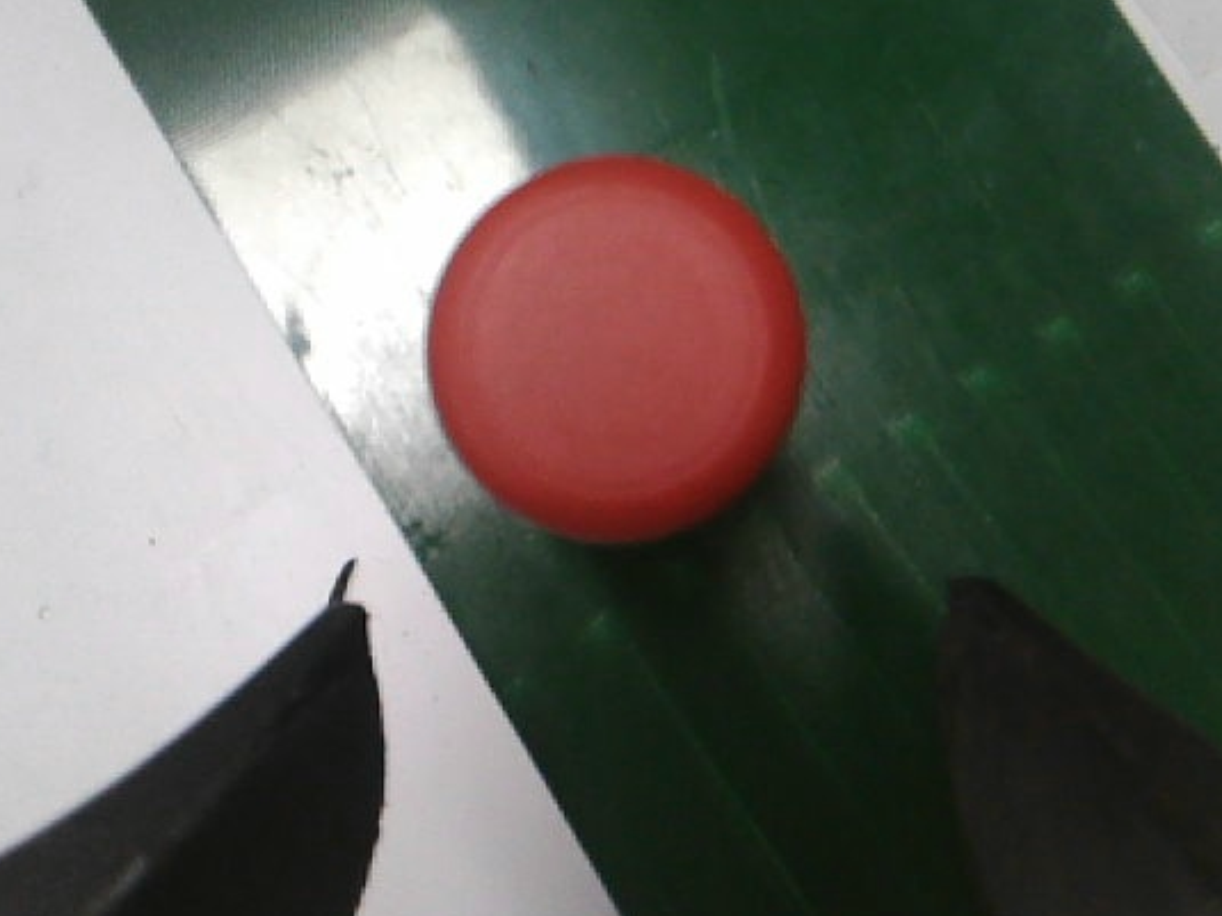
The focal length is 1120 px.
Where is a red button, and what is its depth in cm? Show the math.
Pixel: (620, 325)
Edge pixels: (531, 520), (702, 178)
Apparent span = sqrt((702 - 531)^2 + (520 - 178)^2) = 382 px
Real span ≈ 3.5 cm
Distance = focal length * real span / apparent span = 1120 * 3.5 / 382 = 10.3 cm
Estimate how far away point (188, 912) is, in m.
0.07
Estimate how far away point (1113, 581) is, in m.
0.18
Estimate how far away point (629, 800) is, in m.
0.18
